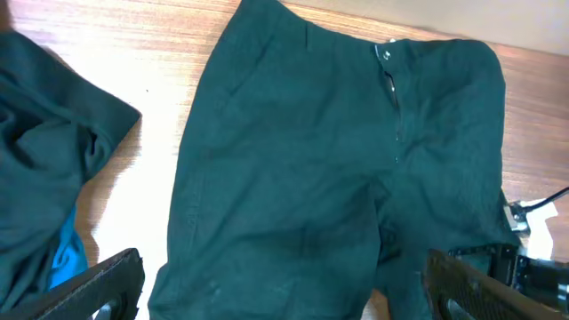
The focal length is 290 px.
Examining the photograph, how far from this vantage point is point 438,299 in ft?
0.284

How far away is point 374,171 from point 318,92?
0.141 metres

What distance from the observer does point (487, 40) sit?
519 mm

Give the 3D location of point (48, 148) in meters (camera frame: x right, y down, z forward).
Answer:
(-0.226, -0.011, 0.272)

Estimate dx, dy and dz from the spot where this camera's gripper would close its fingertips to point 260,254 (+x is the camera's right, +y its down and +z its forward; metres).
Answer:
(-0.030, 0.086, 0.273)

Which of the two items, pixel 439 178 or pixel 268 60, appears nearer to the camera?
pixel 268 60

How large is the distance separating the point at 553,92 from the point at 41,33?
2.753 ft

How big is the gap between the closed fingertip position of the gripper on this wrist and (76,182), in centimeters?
28.6

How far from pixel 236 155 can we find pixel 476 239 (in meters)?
0.371

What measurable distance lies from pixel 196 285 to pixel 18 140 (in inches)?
9.25

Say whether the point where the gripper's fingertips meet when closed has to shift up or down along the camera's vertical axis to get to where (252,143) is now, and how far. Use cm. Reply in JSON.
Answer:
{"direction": "up", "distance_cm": 5.6}

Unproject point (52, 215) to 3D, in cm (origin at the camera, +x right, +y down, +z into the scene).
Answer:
(-22.7, 5.3, 27.8)

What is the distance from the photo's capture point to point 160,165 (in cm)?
36.1

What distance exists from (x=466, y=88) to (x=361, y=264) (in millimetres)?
319

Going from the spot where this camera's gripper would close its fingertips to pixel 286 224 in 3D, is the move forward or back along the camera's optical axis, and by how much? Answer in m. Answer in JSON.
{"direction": "forward", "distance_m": 0.284}

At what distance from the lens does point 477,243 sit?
42.0 cm

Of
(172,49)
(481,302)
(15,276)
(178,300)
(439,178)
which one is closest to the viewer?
(481,302)

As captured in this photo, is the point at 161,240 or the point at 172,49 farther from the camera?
the point at 172,49

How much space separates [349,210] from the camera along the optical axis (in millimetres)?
405

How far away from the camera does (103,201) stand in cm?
34.0

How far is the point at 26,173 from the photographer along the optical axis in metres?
0.263

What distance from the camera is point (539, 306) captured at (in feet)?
0.198

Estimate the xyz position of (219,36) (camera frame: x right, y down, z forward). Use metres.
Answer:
(-0.092, -0.173, 0.401)

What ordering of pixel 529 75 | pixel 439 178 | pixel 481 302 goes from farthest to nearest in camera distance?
1. pixel 529 75
2. pixel 439 178
3. pixel 481 302

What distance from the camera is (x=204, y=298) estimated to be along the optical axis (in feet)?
1.143

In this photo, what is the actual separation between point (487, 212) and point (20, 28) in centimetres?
67.8

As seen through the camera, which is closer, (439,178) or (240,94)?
(240,94)
